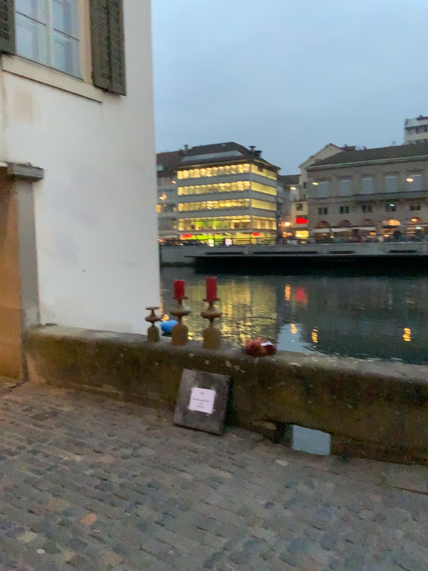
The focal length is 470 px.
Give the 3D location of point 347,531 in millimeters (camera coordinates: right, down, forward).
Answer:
(673, 1256, 2357)

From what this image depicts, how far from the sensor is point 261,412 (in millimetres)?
3680

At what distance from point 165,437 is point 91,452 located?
1.90 feet

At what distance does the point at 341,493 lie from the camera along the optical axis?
278cm

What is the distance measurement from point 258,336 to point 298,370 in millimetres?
530

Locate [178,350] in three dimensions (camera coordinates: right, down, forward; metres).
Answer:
(-0.30, 0.62, 4.13)

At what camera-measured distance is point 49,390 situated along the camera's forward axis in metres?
4.64

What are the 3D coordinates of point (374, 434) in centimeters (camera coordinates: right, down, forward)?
(111, 107, 325)

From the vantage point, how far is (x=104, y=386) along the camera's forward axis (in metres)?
4.47

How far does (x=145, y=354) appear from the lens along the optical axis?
4258 mm

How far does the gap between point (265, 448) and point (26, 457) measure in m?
1.66

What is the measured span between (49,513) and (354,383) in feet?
6.82

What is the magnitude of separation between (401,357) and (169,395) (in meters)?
1.92

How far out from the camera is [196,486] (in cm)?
283

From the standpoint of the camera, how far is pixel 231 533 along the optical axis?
7.70 ft

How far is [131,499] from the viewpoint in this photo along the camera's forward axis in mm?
2662

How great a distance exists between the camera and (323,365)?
3.49 meters
